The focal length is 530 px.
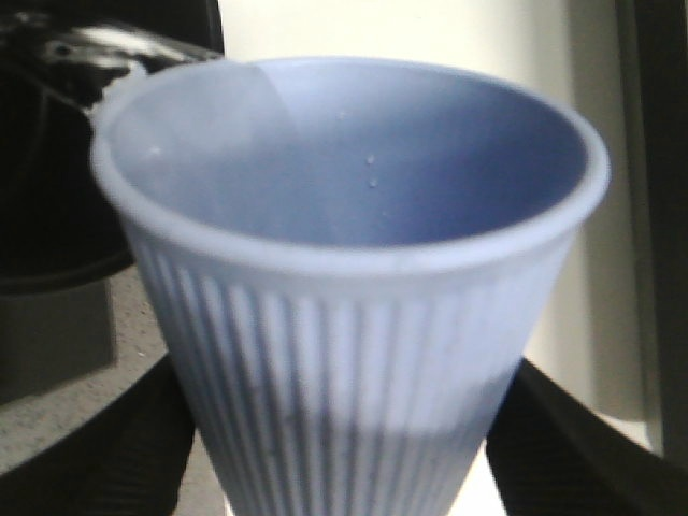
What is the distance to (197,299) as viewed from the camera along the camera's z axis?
69 millimetres

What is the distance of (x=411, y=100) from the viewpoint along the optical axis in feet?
0.38

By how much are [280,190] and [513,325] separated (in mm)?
69

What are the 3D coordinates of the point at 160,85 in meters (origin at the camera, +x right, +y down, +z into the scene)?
(-0.035, -0.031, 0.104)

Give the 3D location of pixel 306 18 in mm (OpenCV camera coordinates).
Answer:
(-23, -157, 368)

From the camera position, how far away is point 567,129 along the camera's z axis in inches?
3.51

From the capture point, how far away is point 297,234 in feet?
0.43

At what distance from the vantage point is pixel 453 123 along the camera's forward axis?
4.40 inches

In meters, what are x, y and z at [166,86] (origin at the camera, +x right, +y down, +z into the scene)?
(-0.034, -0.031, 0.104)

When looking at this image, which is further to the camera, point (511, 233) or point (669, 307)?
point (669, 307)

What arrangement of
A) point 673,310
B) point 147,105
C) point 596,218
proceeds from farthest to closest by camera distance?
1. point 596,218
2. point 673,310
3. point 147,105

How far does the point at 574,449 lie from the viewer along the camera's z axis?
0.08 meters

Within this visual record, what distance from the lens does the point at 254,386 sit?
7.6 cm

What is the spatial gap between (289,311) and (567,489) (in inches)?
1.61

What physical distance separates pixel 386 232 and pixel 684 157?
7.63 inches

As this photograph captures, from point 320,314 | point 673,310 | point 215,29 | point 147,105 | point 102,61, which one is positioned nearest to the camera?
point 320,314

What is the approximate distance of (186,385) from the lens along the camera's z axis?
0.302ft

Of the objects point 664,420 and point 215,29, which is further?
point 664,420

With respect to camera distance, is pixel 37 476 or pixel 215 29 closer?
pixel 37 476

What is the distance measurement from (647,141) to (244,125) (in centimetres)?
22.0

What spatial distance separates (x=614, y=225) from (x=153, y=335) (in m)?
0.30

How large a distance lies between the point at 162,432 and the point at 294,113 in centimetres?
7.2

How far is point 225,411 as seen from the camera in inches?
3.29
